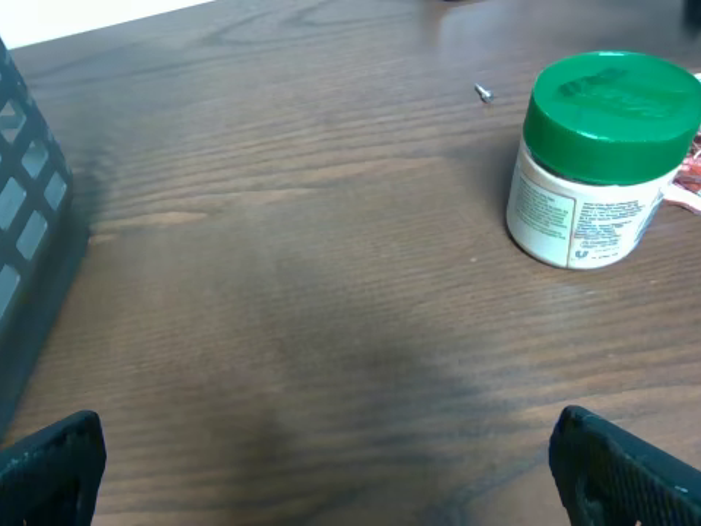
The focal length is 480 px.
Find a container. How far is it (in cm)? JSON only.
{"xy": [618, 103], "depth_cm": 19.3}
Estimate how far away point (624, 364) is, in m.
0.209
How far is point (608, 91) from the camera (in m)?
0.198
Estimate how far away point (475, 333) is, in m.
0.229
